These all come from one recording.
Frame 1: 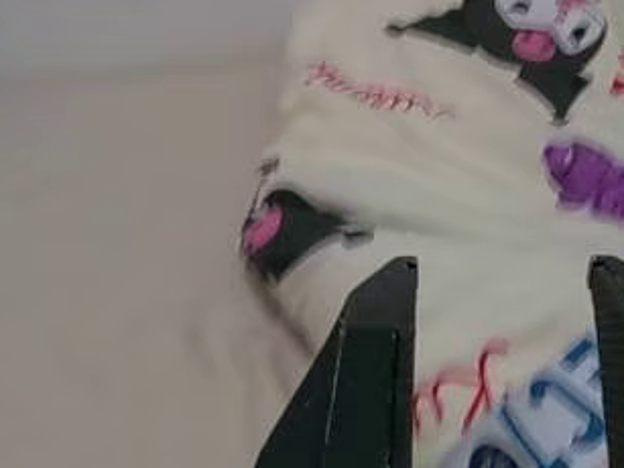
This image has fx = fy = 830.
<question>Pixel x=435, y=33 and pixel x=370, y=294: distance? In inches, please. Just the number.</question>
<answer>29.4</answer>
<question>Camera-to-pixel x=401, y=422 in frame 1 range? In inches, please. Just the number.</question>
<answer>3.1</answer>
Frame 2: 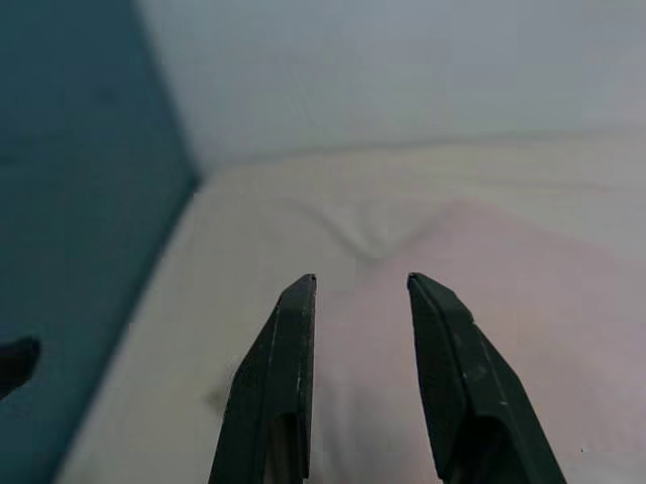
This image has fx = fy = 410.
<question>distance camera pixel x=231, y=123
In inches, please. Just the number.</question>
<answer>34.6</answer>
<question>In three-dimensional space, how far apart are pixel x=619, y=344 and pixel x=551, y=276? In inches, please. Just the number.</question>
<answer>3.2</answer>
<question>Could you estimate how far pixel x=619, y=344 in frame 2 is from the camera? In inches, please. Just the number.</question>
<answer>11.3</answer>
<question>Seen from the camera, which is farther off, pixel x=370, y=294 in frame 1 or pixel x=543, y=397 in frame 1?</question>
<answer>pixel x=543, y=397 in frame 1</answer>
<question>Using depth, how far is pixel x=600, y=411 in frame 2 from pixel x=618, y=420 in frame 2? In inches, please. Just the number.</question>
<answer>0.4</answer>
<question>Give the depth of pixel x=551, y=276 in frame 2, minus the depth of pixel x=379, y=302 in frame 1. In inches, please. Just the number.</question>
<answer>10.3</answer>
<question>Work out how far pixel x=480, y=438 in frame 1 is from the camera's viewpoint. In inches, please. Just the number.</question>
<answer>14.3</answer>
